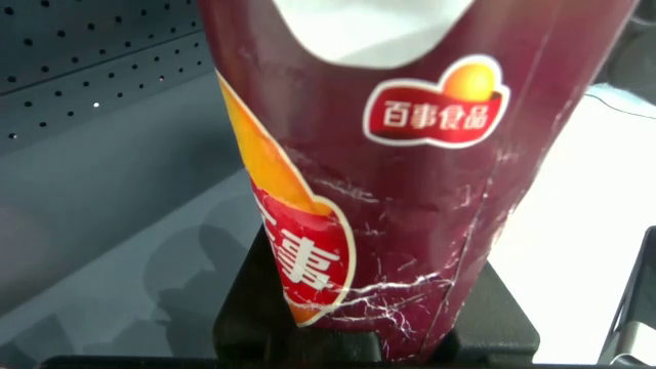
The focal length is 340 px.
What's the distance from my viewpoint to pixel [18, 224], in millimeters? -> Roughly 254 millimeters from the viewpoint.
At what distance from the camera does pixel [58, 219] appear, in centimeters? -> The camera is 26.3 centimeters from pixel [58, 219].
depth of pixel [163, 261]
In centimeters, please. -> 26.1 centimeters from the camera.
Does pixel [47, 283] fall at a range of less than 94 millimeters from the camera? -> no
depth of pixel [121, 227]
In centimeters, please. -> Approximately 27.1 centimeters.
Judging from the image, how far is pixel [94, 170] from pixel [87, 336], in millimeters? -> Around 148 millimeters, point to point.
